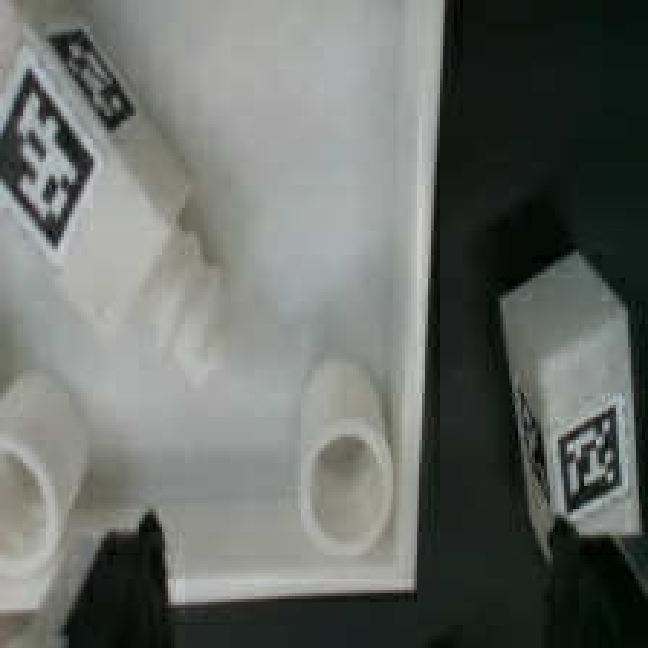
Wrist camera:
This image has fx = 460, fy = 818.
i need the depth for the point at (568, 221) around 6.8 in
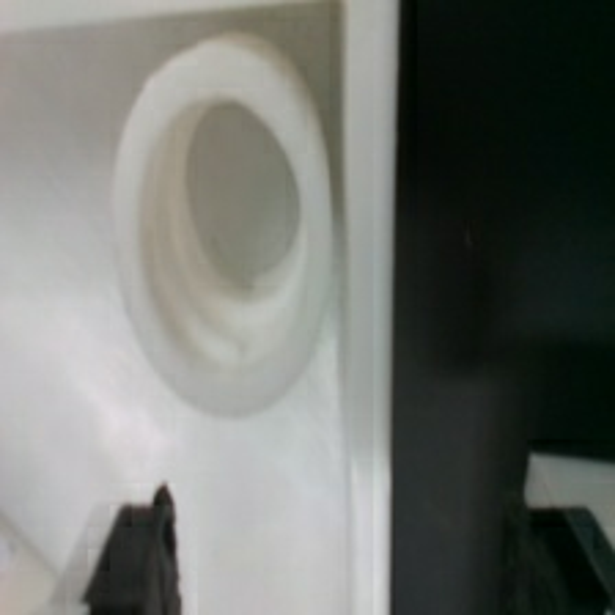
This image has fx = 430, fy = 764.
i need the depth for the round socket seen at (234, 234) around 3.7 in
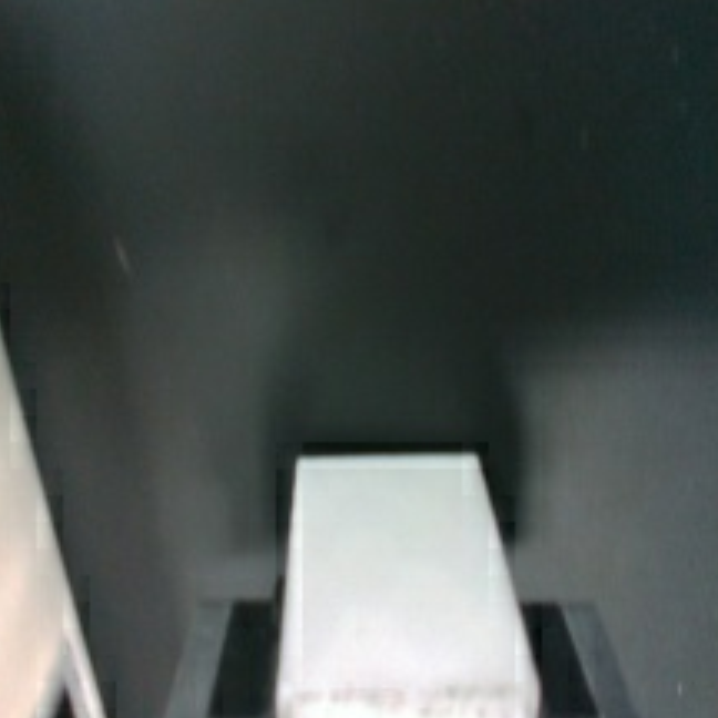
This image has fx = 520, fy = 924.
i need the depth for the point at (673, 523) around 3.8 in
